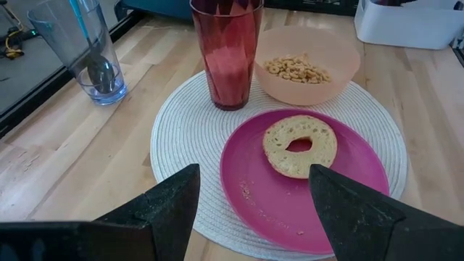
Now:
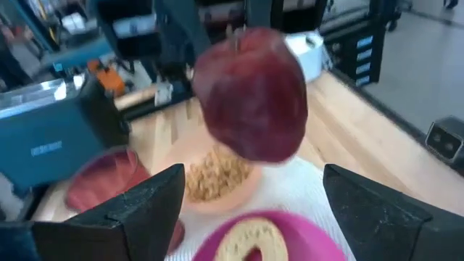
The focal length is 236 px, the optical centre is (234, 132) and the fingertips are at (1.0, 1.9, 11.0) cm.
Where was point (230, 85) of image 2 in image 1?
out of view
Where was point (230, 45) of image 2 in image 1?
out of view
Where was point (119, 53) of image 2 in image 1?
out of view
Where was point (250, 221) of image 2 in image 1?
[312, 119]
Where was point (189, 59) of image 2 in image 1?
out of view
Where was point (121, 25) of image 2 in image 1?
out of view
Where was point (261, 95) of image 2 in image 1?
out of view
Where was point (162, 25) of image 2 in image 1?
out of view
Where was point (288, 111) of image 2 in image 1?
out of view
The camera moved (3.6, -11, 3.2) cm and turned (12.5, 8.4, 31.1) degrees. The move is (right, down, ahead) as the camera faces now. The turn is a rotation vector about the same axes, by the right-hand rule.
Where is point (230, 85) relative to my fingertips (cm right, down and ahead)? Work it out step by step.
Match in image 1: out of view, so can't triangulate
Estimated depth ≈ 10.5 cm
Right of the camera = (x − centre x) × depth ÷ focal length = (230 − 234) × 10.5 ÷ 236 = -0.2 cm
Down from the camera = (y − centre y) × depth ÷ focal length = (85 − 132) × 10.5 ÷ 236 = -2.1 cm
Offset = (right, down, depth) − fingertips = (-0.2, -2.1, 10.5) − (1.0, 1.9, 11.0) = (-1.2, -4.0, -0.5) cm
Is that point where the fingertips would close? no
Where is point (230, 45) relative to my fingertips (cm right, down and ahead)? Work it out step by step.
Match in image 1: out of view, so can't triangulate
Estimated depth ≈ 11.8 cm
Right of the camera = (x − centre x) × depth ÷ focal length = (230 − 234) × 11.8 ÷ 236 = -0.2 cm
Down from the camera = (y − centre y) × depth ÷ focal length = (45 − 132) × 11.8 ÷ 236 = -4.4 cm
Offset = (right, down, depth) − fingertips = (-0.2, -4.4, 11.8) − (1.0, 1.9, 11.0) = (-1.2, -6.3, 0.8) cm
Is that point where the fingertips would close? no
